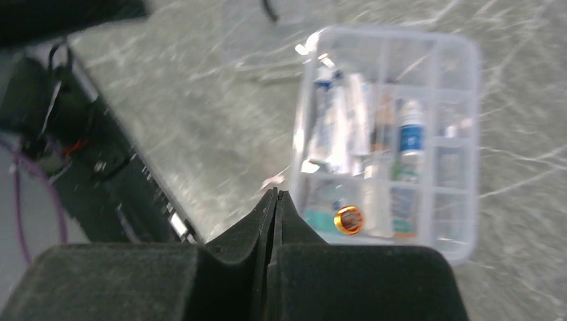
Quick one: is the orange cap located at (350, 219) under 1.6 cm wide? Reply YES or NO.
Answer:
NO
